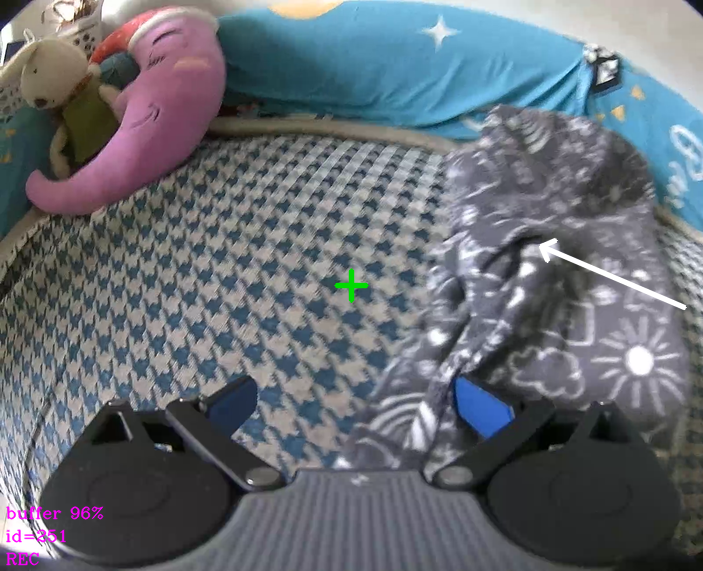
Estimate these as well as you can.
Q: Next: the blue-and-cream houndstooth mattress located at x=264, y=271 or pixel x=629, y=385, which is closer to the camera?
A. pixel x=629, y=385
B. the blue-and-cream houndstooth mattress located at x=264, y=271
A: A. pixel x=629, y=385
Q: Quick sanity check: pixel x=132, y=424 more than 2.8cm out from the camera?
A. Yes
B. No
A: A. Yes
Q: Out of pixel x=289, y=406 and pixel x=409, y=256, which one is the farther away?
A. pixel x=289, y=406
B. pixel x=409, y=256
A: B. pixel x=409, y=256
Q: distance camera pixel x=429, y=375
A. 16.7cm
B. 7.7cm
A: A. 16.7cm
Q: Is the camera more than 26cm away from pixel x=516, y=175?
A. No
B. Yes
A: A. No
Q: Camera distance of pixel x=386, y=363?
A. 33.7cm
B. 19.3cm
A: B. 19.3cm
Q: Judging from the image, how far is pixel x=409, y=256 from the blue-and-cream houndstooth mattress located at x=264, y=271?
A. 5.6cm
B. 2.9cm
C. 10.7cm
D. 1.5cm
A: C. 10.7cm
